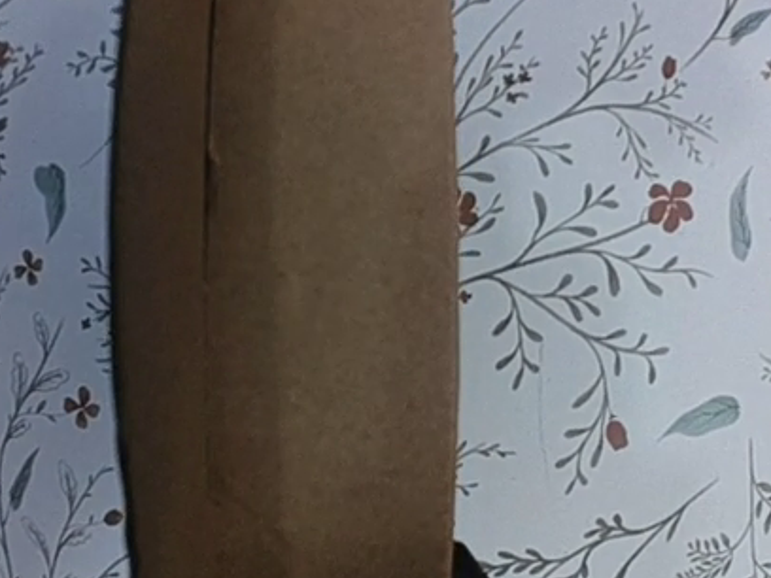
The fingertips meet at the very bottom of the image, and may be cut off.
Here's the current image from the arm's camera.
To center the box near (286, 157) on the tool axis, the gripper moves 0.5 centimetres left and 6.5 centimetres up.
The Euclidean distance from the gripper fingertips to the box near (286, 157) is 6.6 centimetres.
